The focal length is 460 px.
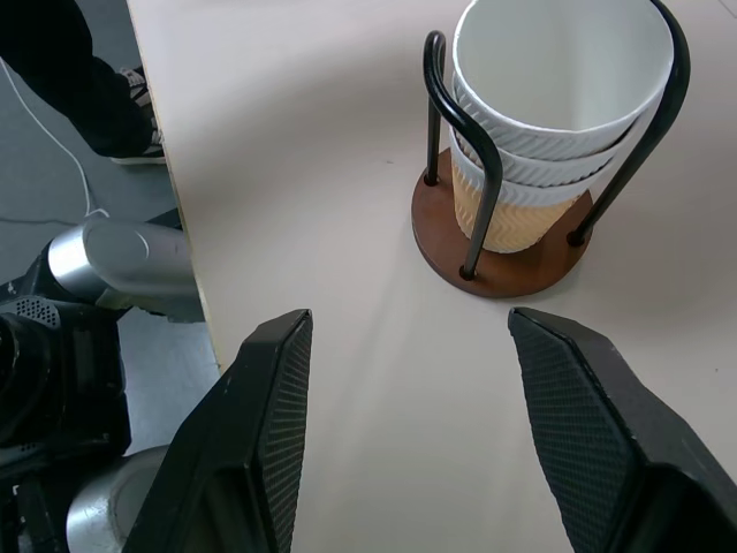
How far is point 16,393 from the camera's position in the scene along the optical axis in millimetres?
298

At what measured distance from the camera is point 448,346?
0.25 meters

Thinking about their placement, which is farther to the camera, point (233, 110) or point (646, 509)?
point (233, 110)

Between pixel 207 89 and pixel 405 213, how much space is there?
176mm

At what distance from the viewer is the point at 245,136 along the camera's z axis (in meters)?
0.31

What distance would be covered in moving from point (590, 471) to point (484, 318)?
188 mm

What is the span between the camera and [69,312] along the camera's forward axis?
0.35 metres

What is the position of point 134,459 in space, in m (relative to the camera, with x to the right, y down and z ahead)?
(-0.190, 0.152, 0.375)

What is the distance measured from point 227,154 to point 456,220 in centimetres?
16.0

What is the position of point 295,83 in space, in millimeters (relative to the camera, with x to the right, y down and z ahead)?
(-48, -137, 321)

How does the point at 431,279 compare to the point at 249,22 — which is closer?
the point at 431,279

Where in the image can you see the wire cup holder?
[489, 249]

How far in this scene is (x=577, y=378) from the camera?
73 mm

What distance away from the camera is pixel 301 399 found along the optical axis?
0.09 meters

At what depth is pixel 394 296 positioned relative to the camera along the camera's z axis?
0.865ft

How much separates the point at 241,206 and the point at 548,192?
0.626 feet

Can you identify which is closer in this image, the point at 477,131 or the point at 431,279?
the point at 477,131

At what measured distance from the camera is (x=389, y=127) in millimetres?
300

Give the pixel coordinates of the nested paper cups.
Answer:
[542,127]
